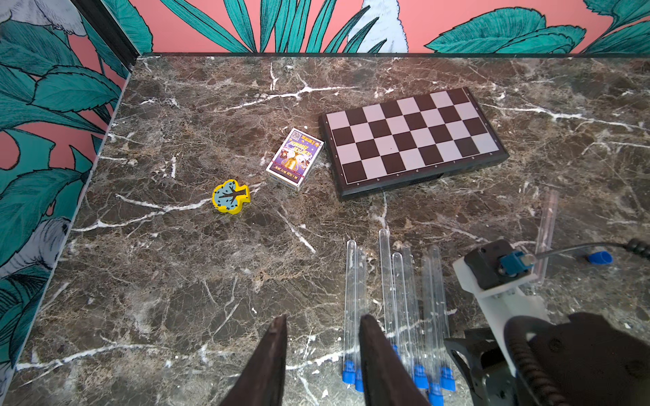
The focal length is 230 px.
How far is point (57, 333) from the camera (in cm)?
28.9
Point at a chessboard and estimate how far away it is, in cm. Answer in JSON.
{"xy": [400, 142], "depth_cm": 36.9}
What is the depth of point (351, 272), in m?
0.320
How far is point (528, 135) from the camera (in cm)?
41.4
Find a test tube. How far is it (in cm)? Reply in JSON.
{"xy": [384, 235], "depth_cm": 33.8}
